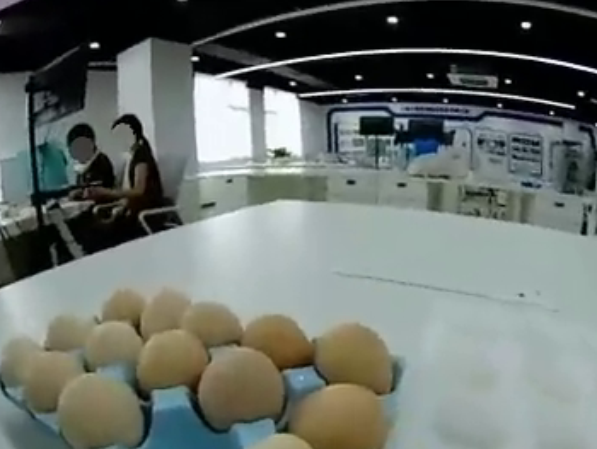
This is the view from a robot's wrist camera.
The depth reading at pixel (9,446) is 0.14 m.
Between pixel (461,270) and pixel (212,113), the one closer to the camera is pixel (461,270).
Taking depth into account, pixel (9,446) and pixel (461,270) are 0.53 m apart.
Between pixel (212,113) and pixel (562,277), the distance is 5.93 m.
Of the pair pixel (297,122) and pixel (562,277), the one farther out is pixel (297,122).
